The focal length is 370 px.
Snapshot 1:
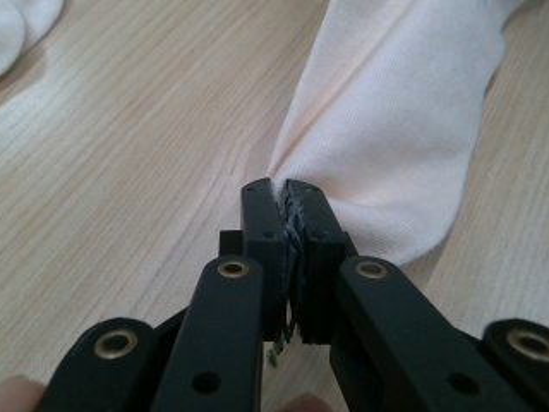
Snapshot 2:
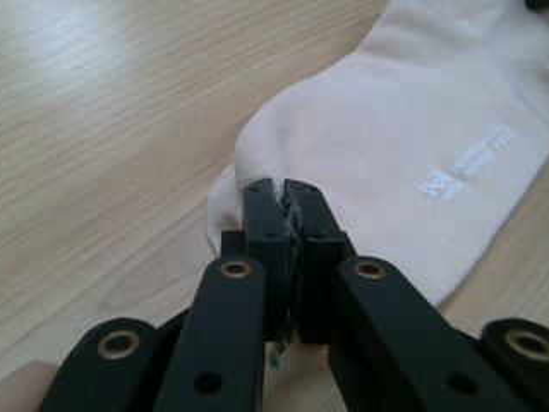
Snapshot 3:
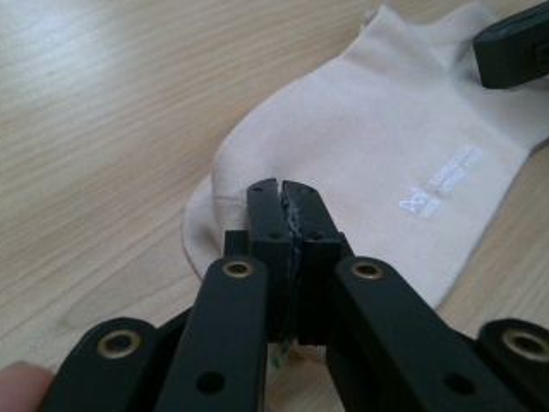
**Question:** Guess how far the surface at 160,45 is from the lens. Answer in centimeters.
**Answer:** The surface at 160,45 sits 16.2 cm from the camera.

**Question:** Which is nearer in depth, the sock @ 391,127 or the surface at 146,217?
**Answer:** Of the sock @ 391,127 and the surface at 146,217, the one in front from the camera's view is the surface at 146,217.

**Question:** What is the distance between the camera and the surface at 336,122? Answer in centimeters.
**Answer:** The surface at 336,122 lies at roughly 13.5 cm from the camera.

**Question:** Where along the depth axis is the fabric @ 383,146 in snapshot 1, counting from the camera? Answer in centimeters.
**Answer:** Seen from the camera, the fabric @ 383,146 in snapshot 1 lies at a depth of 11.4 cm.

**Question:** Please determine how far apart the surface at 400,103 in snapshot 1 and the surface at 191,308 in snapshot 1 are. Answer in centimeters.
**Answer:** The straight-line distance between the surface at 400,103 in snapshot 1 and the surface at 191,308 in snapshot 1 is 9.4 cm.

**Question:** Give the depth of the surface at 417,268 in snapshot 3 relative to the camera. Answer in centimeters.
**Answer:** In camera coordinates, the surface at 417,268 in snapshot 3 has a depth of 10.8 cm.

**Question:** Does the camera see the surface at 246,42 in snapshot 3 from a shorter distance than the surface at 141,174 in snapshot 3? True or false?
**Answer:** False.

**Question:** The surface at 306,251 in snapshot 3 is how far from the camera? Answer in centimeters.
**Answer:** Along the camera's viewing axis, the surface at 306,251 in snapshot 3 is 7.8 cm out.

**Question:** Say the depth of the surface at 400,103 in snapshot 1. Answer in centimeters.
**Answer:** Relative to the camera, the surface at 400,103 in snapshot 1 sits at a depth of 12.0 cm.

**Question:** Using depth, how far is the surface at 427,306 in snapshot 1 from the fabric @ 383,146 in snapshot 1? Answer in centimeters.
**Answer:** Going straight from the surface at 427,306 in snapshot 1 to the fabric @ 383,146 in snapshot 1 covers 6.1 cm.

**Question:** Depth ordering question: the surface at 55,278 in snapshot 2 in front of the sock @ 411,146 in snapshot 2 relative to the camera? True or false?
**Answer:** True.

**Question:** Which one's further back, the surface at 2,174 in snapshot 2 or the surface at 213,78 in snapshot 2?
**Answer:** When the surface at 2,174 in snapshot 2 and the surface at 213,78 in snapshot 2 are compared by camera distance, the farther is the surface at 213,78 in snapshot 2.

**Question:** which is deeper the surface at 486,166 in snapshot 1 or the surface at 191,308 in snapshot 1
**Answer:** Of the surface at 486,166 in snapshot 1 and the surface at 191,308 in snapshot 1, the more remote from the camera is the surface at 486,166 in snapshot 1.

